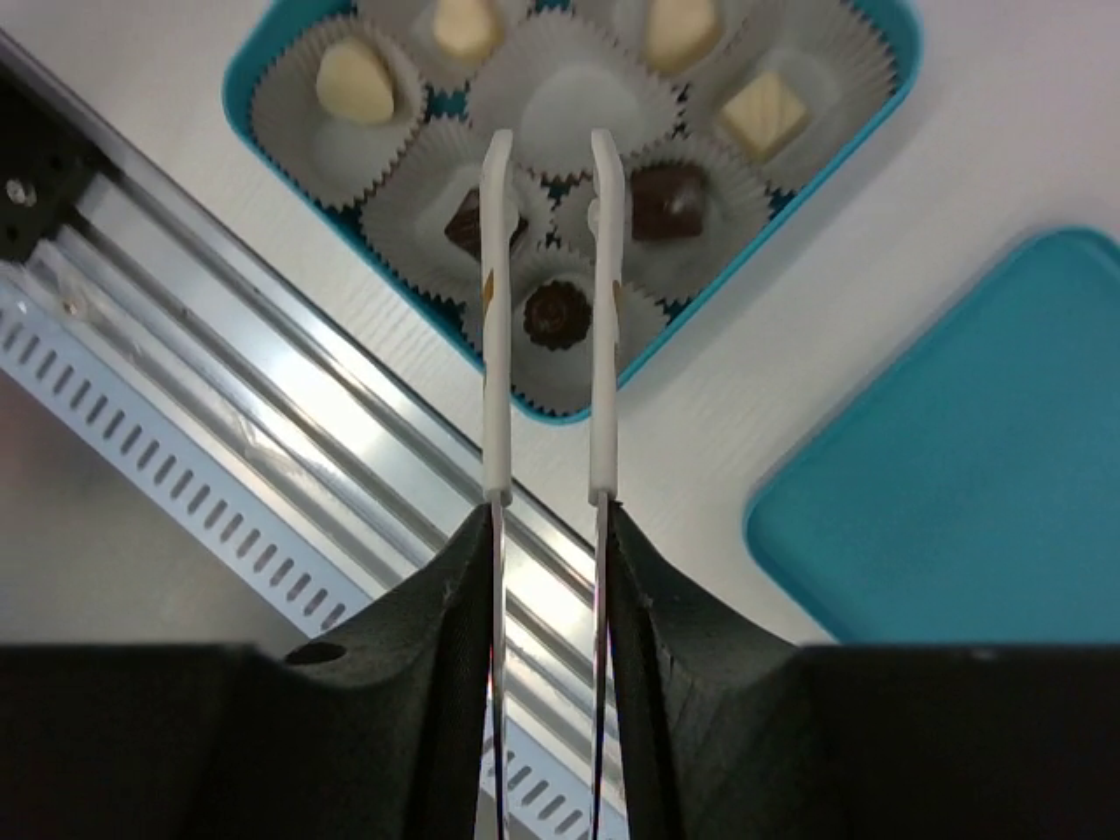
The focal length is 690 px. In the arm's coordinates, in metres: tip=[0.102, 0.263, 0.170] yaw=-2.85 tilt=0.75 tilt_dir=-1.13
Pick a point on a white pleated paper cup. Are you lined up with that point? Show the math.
White pleated paper cup: pixel (336, 158)
Where the gripper would land if it went straight down: (599, 425)
Gap right in the picture ~ -0.109 m
Gap up in the picture ~ 0.115 m
Picture right, in the arm's axes = (cos(yaw), sin(yaw)) = (cos(-2.85), sin(-2.85)) = (-0.958, -0.287)
Picture up, in the arm's axes = (-sin(yaw), cos(yaw)) = (0.287, -0.958)
Move = gap right * picture right + gap up * picture up = -0.109 * (-0.958, -0.287) + 0.115 * (0.287, -0.958) = (0.137, -0.079) m
Target = tip + move = (0.102, 0.263) + (0.137, -0.079) = (0.239, 0.184) m
Distance to move = sqrt(0.137**2 + (-0.079)**2) = 0.158 m
Lined up (within 0.02 m)? 0.158 >= 0.02, so no
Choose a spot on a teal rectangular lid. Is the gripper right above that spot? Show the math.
Teal rectangular lid: pixel (951, 508)
Where the gripper would land if it went straight down: (599, 425)
Gap right in the picture ~ 0.150 m
Gap up in the picture ~ -0.035 m
Picture right, in the arm's axes = (cos(yaw), sin(yaw)) = (cos(-2.85), sin(-2.85)) = (-0.958, -0.287)
Picture up, in the arm's axes = (-sin(yaw), cos(yaw)) = (0.287, -0.958)
Move = gap right * picture right + gap up * picture up = 0.150 * (-0.958, -0.287) + (-0.035) * (0.287, -0.958) = (-0.154, -0.010) m
Target = tip + move = (0.102, 0.263) + (-0.154, -0.010) = (-0.052, 0.253) m
Distance to move = sqrt((-0.154)**2 + (-0.010)**2) = 0.154 m
Lined up (within 0.02 m)? 0.154 >= 0.02, so no
